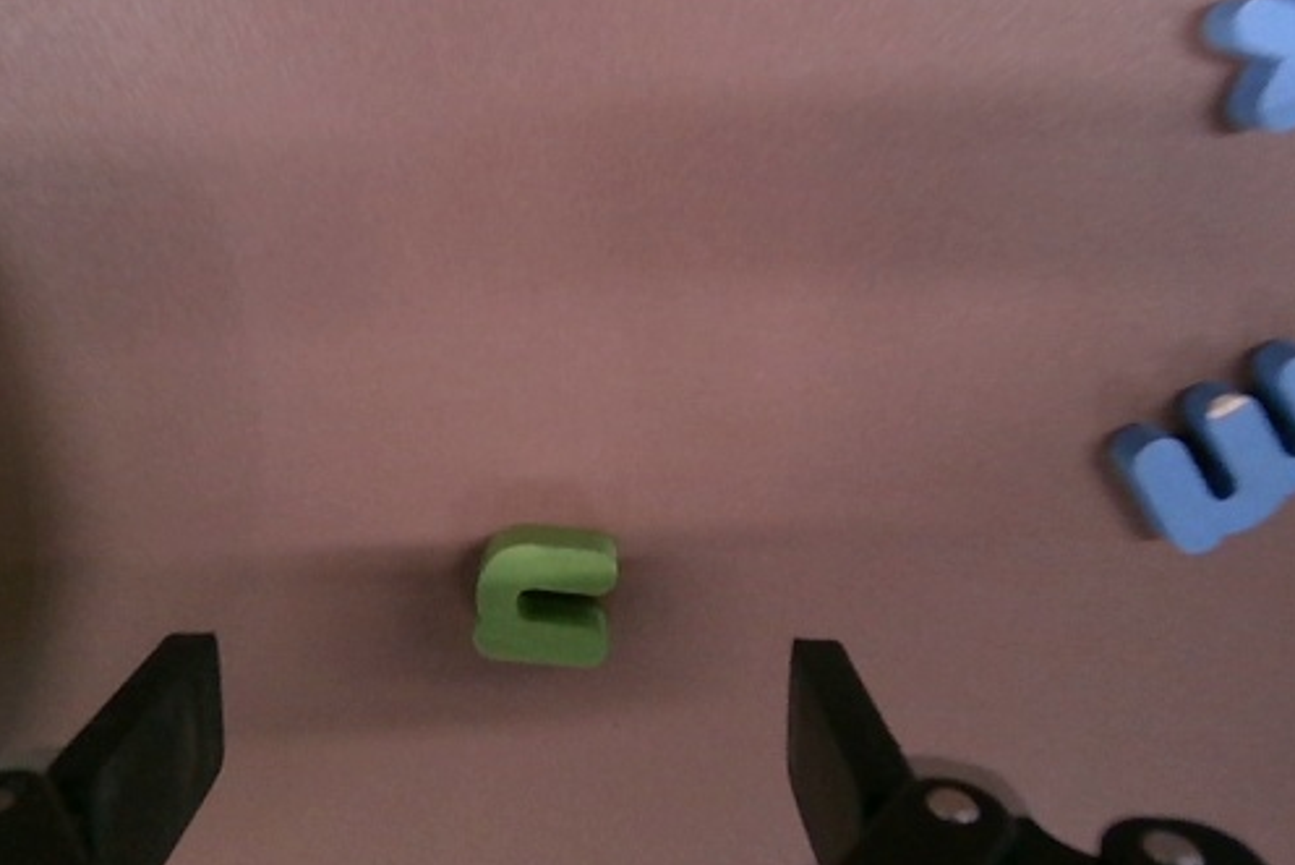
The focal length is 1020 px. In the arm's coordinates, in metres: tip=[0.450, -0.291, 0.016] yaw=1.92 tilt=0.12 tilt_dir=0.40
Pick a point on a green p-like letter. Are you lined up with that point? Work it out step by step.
Green p-like letter: pixel (544, 573)
Where the gripper would land: (508, 653)
Offset right in the picture ~ 0.008 m
Offset up in the picture ~ 0.015 m
Picture right, in the arm's axes = (cos(yaw), sin(yaw)) = (cos(1.92), sin(1.92)) = (-0.342, 0.940)
Picture up, in the arm's axes = (-sin(yaw), cos(yaw)) = (-0.940, -0.342)
Move = offset right * picture right + offset up * picture up = 0.008 * (-0.342, 0.940) + 0.015 * (-0.940, -0.342) = (-0.017, 0.002) m
Goal = tip + move = (0.450, -0.291) + (-0.017, 0.002) = (0.433, -0.289) m
Length of the move = sqrt((-0.017)**2 + 0.002**2) = 0.017 m
Lined up (within 0.02 m)? 0.017 < 0.02, so yes
